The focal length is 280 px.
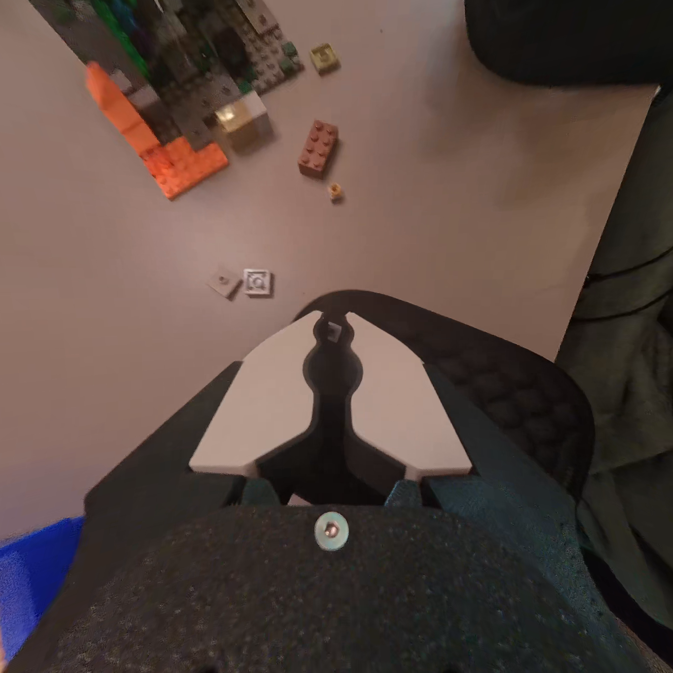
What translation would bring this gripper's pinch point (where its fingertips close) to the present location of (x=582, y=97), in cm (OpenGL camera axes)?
(16.6, 15.1, -4.6)

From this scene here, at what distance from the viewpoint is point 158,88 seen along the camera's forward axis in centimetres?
19.4

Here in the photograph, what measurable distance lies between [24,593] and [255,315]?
16.1 centimetres

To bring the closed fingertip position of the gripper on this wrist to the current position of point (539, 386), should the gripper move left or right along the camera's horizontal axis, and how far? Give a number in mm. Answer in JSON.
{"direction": "right", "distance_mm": 112}

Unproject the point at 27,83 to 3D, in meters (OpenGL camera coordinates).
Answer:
(-0.222, 0.182, -0.203)

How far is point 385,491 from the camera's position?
72 mm

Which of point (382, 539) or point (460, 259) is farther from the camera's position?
point (460, 259)

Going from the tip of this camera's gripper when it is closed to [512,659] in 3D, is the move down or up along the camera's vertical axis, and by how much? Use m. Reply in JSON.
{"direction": "down", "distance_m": 0.052}

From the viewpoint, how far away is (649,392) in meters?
0.148

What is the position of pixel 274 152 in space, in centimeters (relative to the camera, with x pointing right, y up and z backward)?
(-4.2, 12.6, -19.3)

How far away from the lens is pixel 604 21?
173mm

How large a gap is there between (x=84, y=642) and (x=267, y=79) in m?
0.265

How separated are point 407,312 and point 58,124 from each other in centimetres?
27.6

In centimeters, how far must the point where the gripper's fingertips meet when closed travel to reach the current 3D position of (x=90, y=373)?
16.5

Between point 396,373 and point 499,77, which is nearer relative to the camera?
point 396,373

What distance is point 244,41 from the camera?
19.7cm

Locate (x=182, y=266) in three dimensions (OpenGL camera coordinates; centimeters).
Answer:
(-10.2, 4.6, -18.7)

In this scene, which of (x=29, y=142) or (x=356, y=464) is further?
(x=29, y=142)

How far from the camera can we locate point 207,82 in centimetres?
19.5

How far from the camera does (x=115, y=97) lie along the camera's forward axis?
16.7 cm

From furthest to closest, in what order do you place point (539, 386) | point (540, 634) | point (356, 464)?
1. point (539, 386)
2. point (356, 464)
3. point (540, 634)

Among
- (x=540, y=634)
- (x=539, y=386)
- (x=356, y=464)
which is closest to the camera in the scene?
(x=540, y=634)

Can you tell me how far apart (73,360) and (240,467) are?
0.192 m

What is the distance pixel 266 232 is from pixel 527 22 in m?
0.210

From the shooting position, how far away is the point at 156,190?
19.3 centimetres

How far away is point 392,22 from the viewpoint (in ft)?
0.653

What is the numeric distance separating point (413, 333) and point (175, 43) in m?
0.256
